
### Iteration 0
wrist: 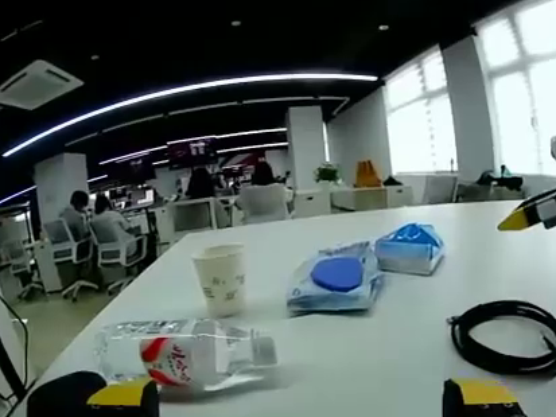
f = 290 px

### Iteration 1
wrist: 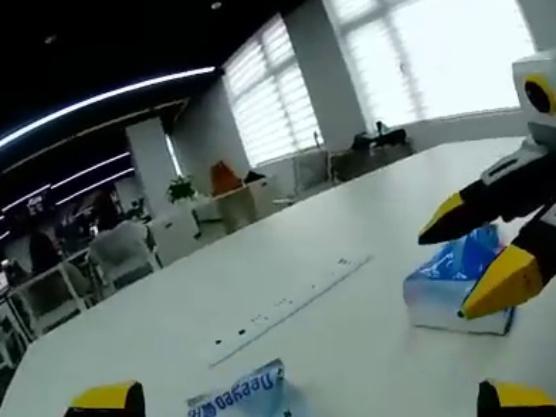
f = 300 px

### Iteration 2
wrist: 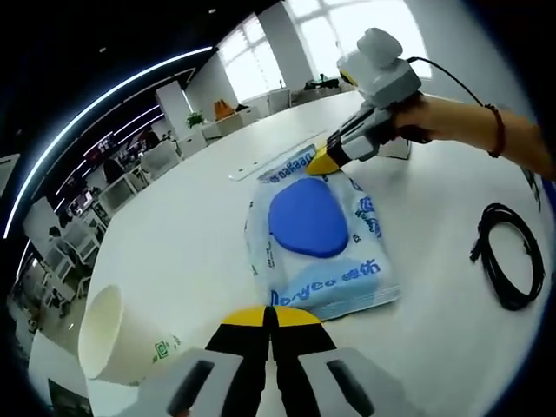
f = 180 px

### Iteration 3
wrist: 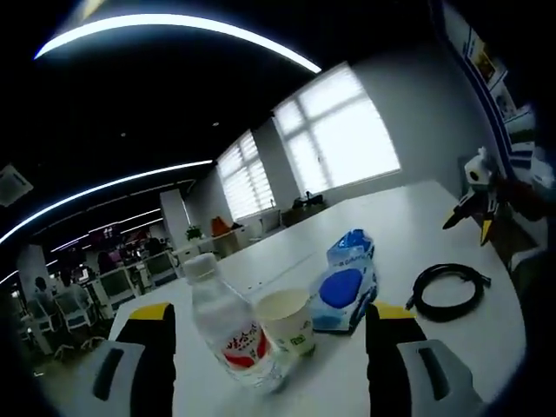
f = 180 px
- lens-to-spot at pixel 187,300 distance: 1.7 ft.
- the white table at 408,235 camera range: 1.4 ft.
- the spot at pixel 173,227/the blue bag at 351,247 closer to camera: The blue bag at 351,247.
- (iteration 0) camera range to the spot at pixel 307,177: 18.0 ft.
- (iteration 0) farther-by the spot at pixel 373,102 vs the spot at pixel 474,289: 14.6 ft.
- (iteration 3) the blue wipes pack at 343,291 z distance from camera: 1.0 ft.
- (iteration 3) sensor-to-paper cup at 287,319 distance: 0.6 ft.
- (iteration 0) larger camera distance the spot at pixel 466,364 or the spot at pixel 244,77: The spot at pixel 244,77.
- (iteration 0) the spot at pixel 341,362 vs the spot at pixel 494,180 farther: The spot at pixel 494,180.
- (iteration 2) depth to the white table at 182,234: 0.9 ft.
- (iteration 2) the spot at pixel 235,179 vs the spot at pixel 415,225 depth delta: 0.7 ft.
